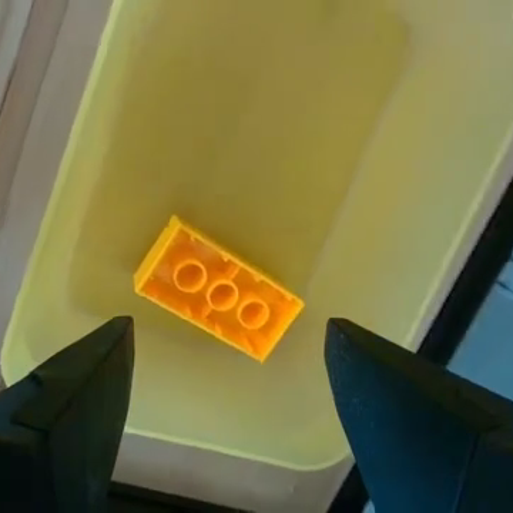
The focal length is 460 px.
the orange-yellow block lateral displacement (millimetres):
left: 11
